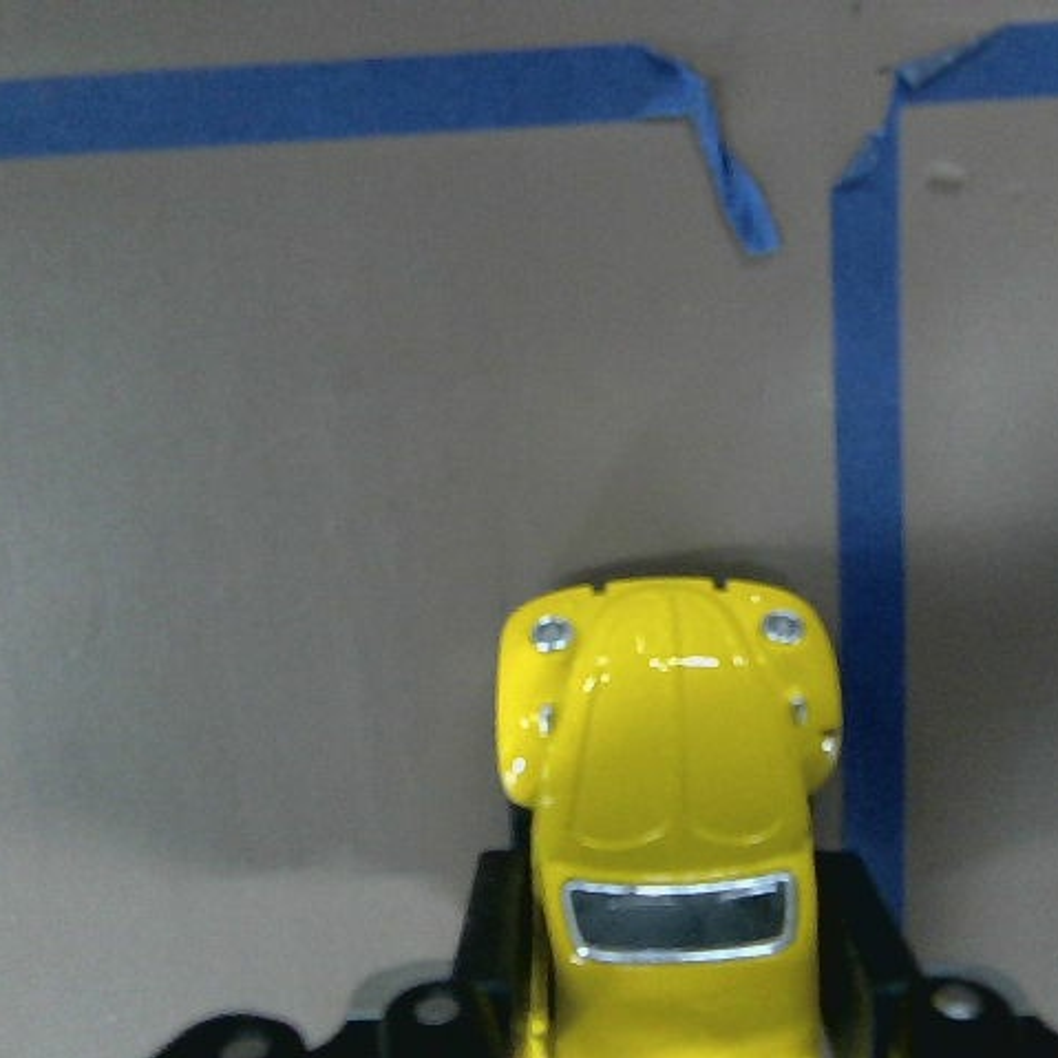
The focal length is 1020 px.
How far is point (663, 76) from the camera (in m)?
0.14
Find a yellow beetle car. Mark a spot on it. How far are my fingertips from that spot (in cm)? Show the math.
Where the fingertips would meet: at (678, 901), depth ≈ 16.0 cm
Yellow beetle car: at (670, 705), depth ≈ 13.4 cm
Forward = object depth - fingertip depth = 13.4 - 16.0 = -2.6 cm
Right of the fingertips ≈ -0.3 cm
Down from the fingertips ≈ -3.5 cm
Distance = √(forward² + right² + down²) = √((-2.6)² + (-0.3)² + (-3.5)²) = 4.4 cm
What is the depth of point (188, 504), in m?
0.15
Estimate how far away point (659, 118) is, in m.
0.14
